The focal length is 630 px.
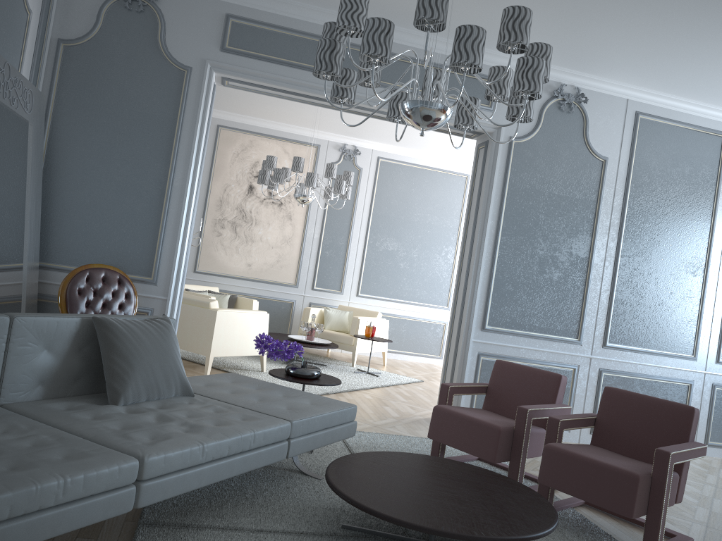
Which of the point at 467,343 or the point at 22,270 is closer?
the point at 22,270

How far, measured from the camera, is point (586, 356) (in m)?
4.73

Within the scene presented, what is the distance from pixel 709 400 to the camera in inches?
196

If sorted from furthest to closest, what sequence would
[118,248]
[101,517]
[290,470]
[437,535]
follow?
[118,248]
[290,470]
[437,535]
[101,517]

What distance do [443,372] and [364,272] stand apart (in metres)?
3.47

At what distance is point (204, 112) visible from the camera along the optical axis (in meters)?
4.13

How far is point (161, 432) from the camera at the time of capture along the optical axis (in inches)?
82.3

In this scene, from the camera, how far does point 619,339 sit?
4804 millimetres

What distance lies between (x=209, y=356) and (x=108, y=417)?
293 centimetres

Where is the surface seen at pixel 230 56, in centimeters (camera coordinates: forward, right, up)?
(415, -86, 135)

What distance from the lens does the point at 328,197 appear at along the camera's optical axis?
6.87 m

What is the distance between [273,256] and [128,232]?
385 cm

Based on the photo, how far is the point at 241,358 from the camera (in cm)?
627

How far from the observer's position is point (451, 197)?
8356 millimetres

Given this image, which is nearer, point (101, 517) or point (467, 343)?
point (101, 517)

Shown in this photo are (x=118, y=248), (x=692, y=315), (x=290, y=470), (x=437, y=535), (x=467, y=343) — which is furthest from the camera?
(x=692, y=315)

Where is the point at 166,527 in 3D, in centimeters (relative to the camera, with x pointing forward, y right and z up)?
(221, -69, -95)

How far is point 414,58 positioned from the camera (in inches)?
175

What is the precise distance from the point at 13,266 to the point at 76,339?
130 centimetres

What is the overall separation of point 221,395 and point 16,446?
3.62 feet

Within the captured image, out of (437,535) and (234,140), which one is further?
(234,140)

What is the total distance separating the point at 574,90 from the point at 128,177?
3.26 meters

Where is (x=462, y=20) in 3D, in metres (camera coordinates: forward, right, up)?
(4.06, 0.66, 1.56)
